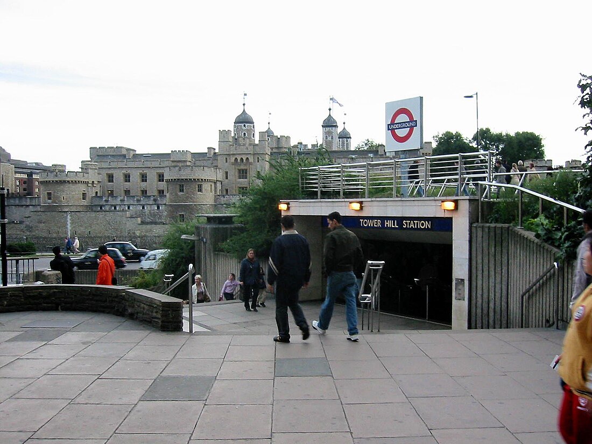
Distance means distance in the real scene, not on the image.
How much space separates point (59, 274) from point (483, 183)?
1459 cm

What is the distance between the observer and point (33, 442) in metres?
4.77

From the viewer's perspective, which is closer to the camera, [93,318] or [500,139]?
[93,318]

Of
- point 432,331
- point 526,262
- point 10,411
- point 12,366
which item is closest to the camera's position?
point 10,411

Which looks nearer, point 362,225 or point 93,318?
point 93,318

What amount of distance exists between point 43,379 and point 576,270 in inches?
214

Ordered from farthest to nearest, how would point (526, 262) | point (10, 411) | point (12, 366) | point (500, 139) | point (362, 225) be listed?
point (500, 139)
point (362, 225)
point (526, 262)
point (12, 366)
point (10, 411)

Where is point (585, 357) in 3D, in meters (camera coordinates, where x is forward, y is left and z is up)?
(3.29, -1.55, -0.72)

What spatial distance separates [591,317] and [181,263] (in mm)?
23793

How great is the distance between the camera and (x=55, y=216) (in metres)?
76.9

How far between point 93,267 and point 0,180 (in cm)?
2089

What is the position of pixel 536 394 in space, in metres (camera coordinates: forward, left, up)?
(5.84, -2.29, -1.64)

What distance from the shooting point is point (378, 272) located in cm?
911

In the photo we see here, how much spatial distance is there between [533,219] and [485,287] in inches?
66.9

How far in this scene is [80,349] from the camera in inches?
309

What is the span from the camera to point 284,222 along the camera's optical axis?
7.86m

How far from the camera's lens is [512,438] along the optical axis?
4.75 metres

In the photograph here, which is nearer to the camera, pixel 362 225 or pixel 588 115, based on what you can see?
pixel 588 115

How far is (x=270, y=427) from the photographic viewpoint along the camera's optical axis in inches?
198

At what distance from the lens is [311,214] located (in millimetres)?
16766

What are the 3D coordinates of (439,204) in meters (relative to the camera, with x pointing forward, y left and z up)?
(12.89, -3.02, 0.36)

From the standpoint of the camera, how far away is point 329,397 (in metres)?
5.78

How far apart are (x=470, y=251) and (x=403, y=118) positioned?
5250mm
